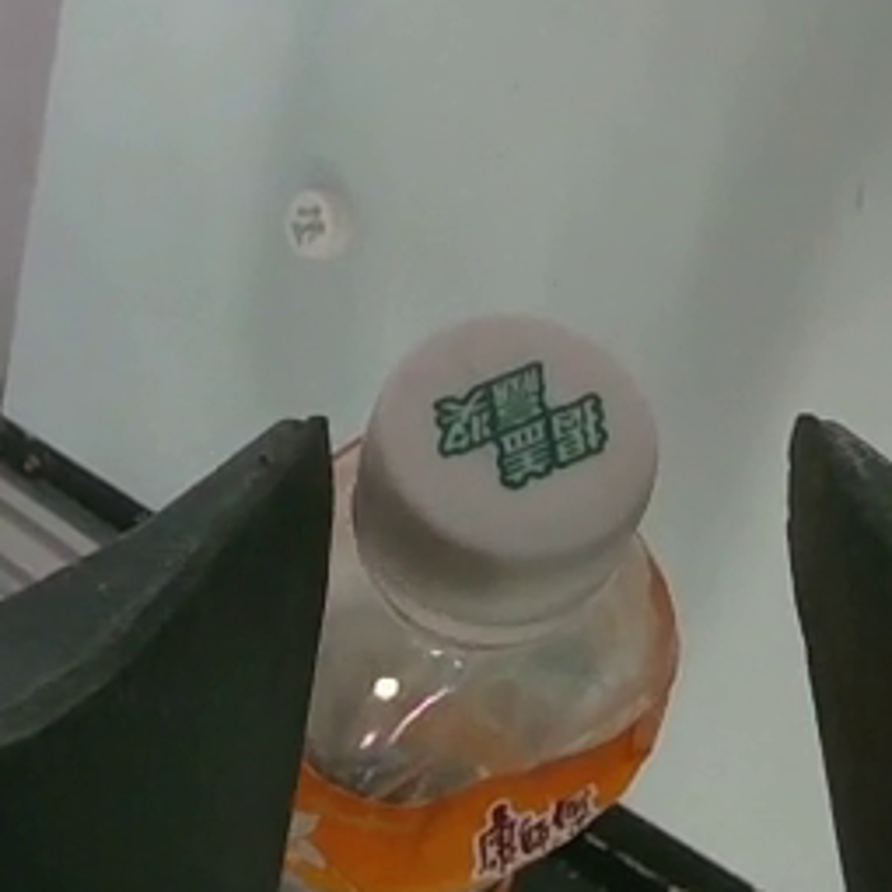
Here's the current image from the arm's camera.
Q1. Is the width of the white cap @ (508, 459) under 70 millimetres? Return a boolean.
A1. True

Q2. Which direction on screen, down or up, brings the white cap @ (508, 459) to the bottle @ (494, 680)?
A2. Down

